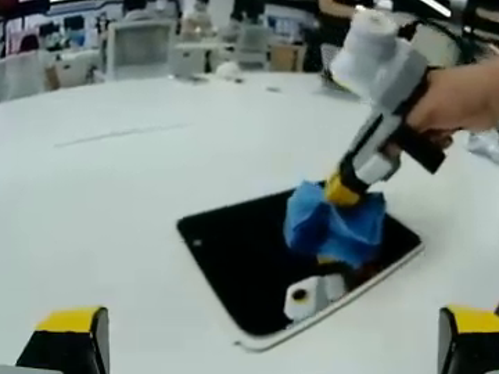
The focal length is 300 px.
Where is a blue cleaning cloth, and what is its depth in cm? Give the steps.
Location: (319, 229)
Edge pixels: (286, 217), (382, 233)
Size in the image = √((382 - 286)² + (233 - 217)²) = 97 px
Physical size ≈ 10.0 cm
Depth = focal length × physical size / size in the image = 300 × 10.0 / 97 = 30.9 cm
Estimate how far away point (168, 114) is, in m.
0.628
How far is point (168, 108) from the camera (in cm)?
66.8
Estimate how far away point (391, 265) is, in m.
0.263
